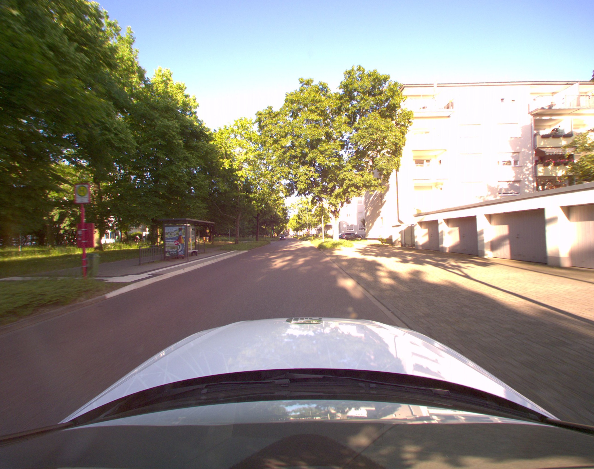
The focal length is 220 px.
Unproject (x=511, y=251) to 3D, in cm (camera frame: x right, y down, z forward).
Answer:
(854, 73, 902)

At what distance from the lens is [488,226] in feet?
32.7

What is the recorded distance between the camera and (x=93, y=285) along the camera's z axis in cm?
614

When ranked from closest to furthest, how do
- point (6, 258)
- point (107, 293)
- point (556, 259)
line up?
point (107, 293) < point (556, 259) < point (6, 258)

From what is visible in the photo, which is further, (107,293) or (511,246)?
(511,246)

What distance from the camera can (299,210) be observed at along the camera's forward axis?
2696 inches

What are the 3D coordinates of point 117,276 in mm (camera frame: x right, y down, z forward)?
(-6633, 1547, 8027)

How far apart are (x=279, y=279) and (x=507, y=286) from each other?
5.97 meters

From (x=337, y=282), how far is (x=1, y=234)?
43.4ft

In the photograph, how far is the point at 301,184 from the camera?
700 inches

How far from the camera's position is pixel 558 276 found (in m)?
5.85

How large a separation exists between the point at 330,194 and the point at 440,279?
52.7 feet

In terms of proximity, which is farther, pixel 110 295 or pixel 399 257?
pixel 399 257

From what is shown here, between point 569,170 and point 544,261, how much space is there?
7.59m

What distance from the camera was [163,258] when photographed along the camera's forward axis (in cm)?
1402

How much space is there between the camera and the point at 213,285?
6.65 metres

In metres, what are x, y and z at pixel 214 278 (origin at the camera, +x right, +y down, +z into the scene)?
(-3.10, 1.59, 7.93)

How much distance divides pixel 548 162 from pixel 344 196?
19301mm

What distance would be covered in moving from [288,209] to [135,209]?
1828 inches

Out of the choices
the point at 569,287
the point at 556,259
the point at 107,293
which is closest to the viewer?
the point at 569,287

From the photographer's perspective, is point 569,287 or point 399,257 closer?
point 569,287

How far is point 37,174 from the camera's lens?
8.55 metres

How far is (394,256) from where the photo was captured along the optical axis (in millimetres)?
12246
